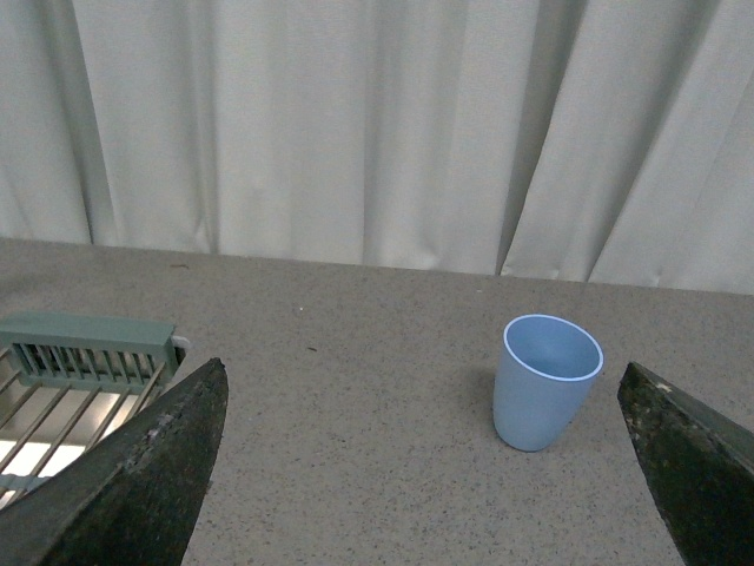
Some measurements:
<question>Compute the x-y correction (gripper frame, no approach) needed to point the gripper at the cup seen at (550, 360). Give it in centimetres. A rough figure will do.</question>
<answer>The gripper should go 15 cm right and 20 cm down.</answer>
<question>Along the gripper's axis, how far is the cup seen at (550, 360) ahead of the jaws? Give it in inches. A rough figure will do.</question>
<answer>10 in more.</answer>
